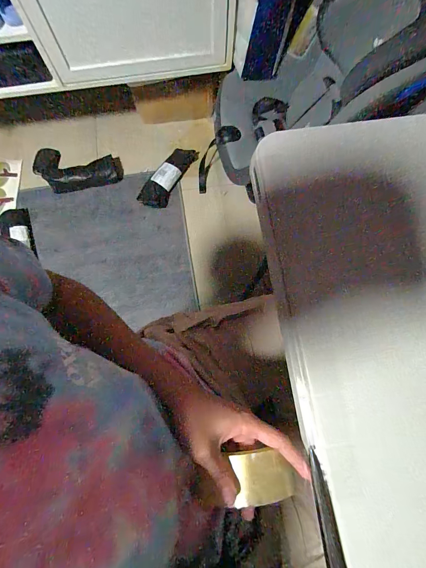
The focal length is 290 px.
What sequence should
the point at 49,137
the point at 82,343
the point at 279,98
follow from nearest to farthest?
1. the point at 82,343
2. the point at 279,98
3. the point at 49,137

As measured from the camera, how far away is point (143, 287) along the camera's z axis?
1.110m

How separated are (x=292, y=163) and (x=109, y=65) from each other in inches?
33.01

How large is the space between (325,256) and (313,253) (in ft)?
0.071

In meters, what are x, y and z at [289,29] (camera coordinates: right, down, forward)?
(0.231, -0.772, 0.871)

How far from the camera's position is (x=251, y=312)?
20.90 inches

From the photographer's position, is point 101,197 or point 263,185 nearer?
point 263,185

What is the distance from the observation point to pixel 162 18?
82.1 centimetres

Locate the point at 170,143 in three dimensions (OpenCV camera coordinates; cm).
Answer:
(-19.8, -65.2, 133.3)

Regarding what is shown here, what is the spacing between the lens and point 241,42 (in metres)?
0.897

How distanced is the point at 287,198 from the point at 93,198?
968 millimetres

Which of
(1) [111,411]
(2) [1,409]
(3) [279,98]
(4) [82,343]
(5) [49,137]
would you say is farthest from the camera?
(5) [49,137]

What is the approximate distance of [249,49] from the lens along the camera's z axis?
93.8 cm

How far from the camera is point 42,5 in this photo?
74.3 cm

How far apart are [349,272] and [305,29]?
2.723 feet

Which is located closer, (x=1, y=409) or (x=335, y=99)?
(x=1, y=409)

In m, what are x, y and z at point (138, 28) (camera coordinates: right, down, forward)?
(-0.217, -0.747, 0.841)

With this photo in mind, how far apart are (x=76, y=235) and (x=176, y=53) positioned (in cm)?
73.4

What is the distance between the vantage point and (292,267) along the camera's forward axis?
54.2 cm

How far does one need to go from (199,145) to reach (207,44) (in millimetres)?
468

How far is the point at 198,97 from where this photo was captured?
1.144 metres

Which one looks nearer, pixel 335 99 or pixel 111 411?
pixel 111 411

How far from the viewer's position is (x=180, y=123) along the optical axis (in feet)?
4.153
